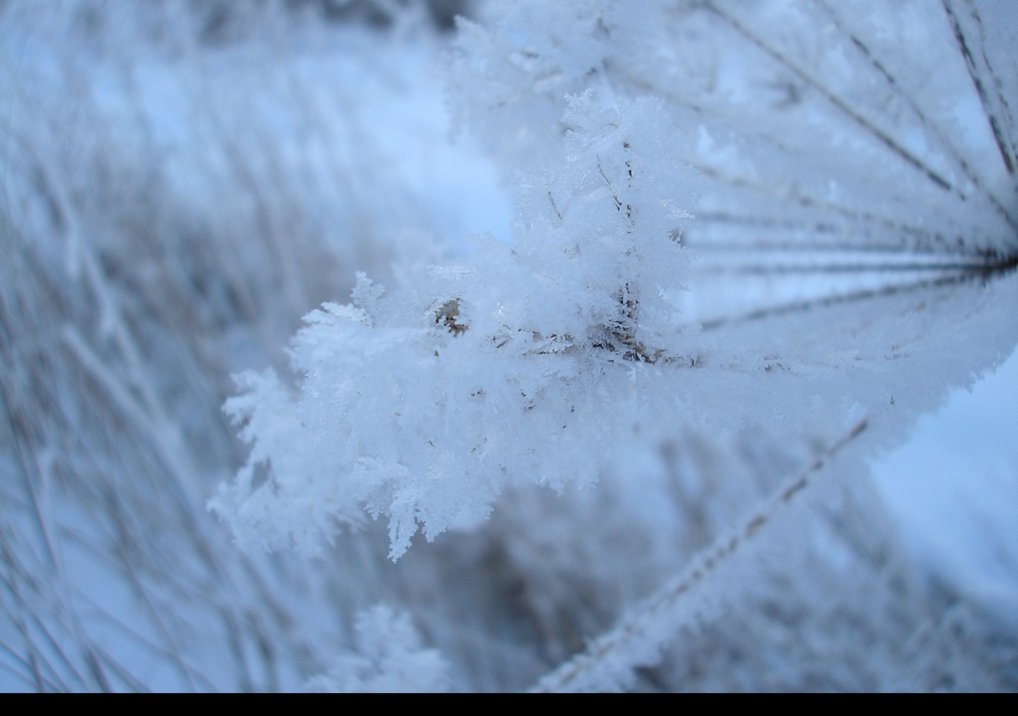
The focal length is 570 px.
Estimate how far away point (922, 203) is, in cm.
4.0
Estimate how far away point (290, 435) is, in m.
0.033
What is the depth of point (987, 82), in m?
0.034
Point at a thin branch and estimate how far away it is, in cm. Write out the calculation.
Position in the image: (671, 597)
Edge pixels: (537, 691), (863, 426)
Span in pixels = √((863 − 537)² + (691 − 426)²) = 420 px
Real span ≈ 3.3 cm
Distance from the camera = focal length × real span ÷ span in pixels = 570 × 3.3 ÷ 420 = 4.5 cm
